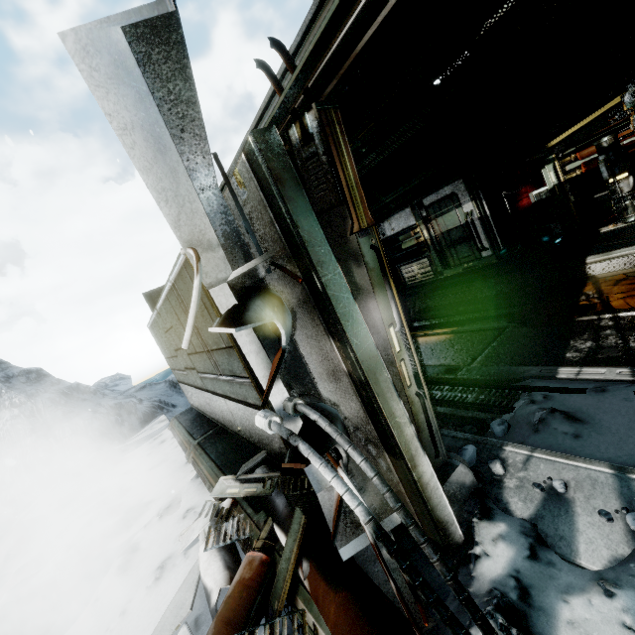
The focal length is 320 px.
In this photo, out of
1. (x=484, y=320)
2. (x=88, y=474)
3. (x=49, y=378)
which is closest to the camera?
(x=484, y=320)

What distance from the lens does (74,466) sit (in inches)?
318

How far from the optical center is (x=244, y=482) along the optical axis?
3539mm

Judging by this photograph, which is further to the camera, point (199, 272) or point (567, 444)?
point (567, 444)

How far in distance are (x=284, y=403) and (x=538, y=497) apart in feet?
5.89

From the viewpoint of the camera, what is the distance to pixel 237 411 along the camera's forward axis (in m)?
4.46

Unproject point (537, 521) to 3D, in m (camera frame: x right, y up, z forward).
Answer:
(1.33, -1.23, 1.92)

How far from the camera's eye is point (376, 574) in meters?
1.95

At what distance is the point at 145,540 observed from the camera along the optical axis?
13.8 feet

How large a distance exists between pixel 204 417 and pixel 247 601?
575 cm

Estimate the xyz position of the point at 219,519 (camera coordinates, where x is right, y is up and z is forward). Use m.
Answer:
(-1.04, -2.15, 3.39)

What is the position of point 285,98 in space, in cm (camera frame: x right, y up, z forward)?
(-15, 102, 148)

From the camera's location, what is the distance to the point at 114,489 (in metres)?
6.50

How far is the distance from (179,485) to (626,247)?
8729mm

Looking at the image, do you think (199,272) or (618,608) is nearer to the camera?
(199,272)

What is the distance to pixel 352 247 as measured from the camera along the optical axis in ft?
5.64

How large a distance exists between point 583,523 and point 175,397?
47.4ft

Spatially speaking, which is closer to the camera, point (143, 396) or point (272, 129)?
point (272, 129)

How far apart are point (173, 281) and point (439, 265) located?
9.06 m

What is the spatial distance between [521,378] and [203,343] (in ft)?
13.7

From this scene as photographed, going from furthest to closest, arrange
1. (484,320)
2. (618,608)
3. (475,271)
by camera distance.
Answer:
(475,271) > (484,320) > (618,608)

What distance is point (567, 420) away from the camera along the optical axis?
297 cm

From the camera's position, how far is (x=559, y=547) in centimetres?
174
